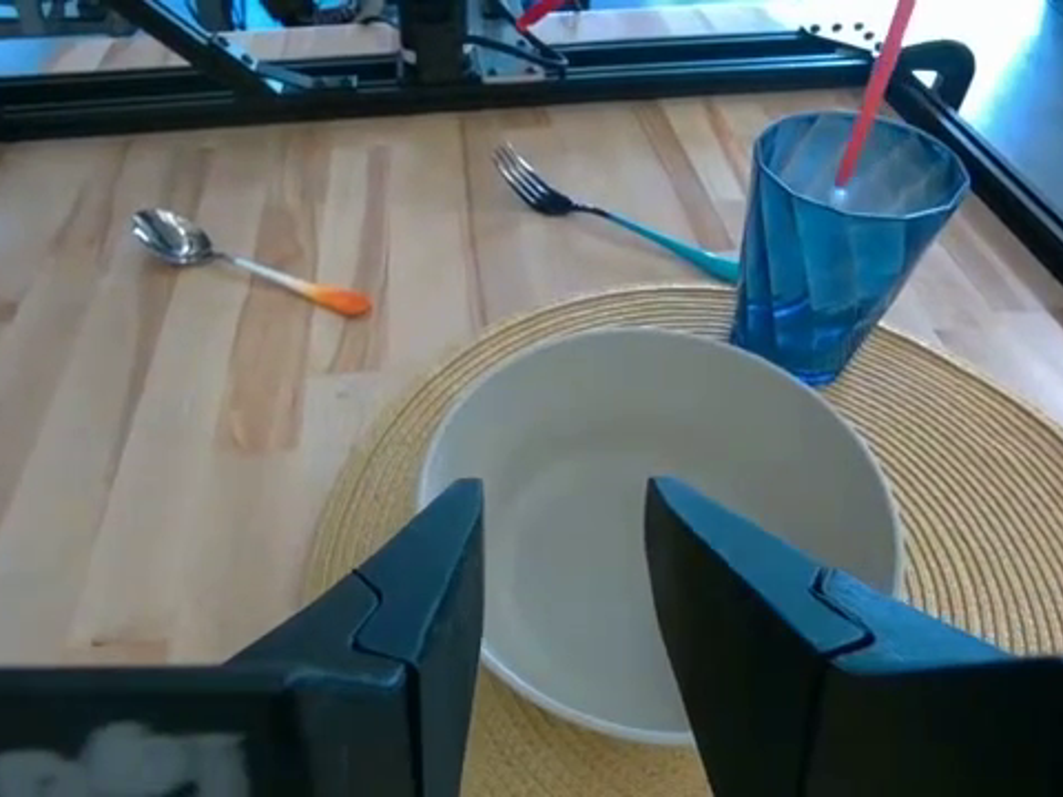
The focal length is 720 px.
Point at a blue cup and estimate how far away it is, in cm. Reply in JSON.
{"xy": [833, 240], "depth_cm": 30.0}
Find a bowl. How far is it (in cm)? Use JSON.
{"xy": [612, 408], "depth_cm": 32.7}
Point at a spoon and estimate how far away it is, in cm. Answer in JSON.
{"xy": [169, 233], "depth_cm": 44.5}
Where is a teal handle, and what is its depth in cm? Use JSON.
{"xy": [720, 266], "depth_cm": 43.5}
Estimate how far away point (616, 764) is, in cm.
25.7
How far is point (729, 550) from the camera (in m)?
0.080
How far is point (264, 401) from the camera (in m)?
0.376
